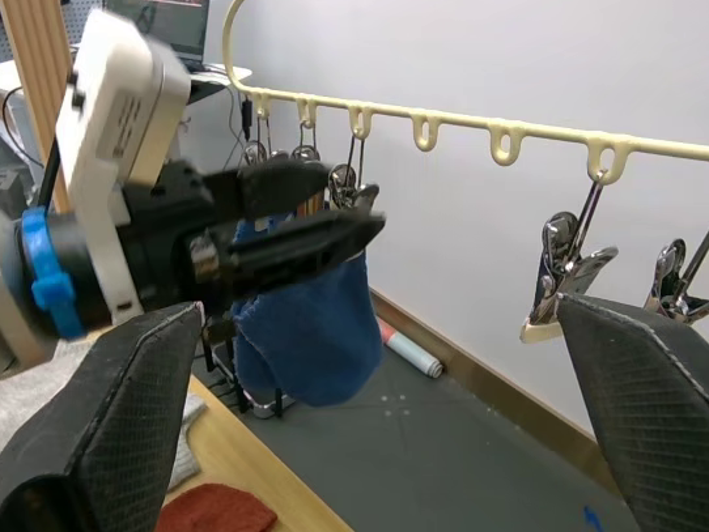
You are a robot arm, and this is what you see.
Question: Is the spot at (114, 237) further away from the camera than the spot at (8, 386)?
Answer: No

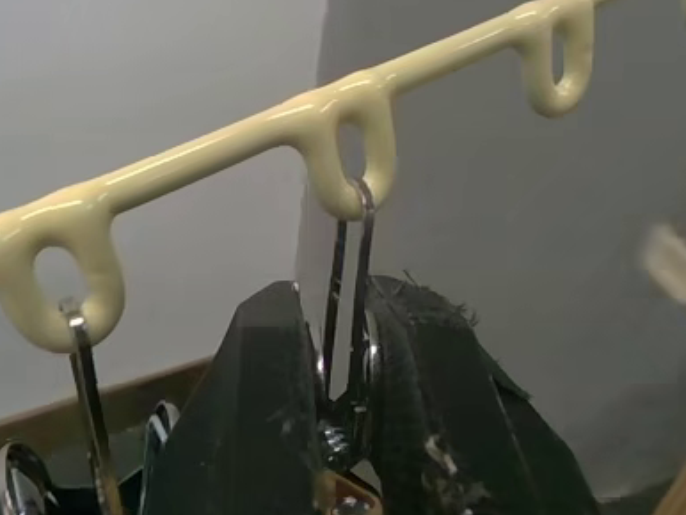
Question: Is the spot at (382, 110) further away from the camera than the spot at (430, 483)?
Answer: Yes

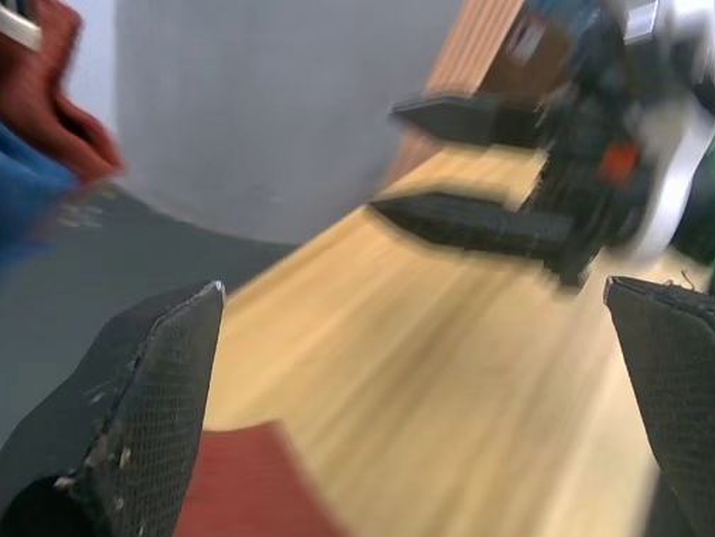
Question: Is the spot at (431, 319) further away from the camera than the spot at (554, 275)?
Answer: Yes

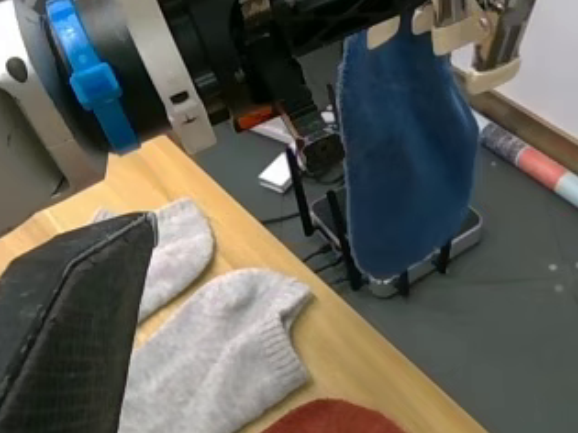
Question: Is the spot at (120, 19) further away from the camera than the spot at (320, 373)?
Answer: No

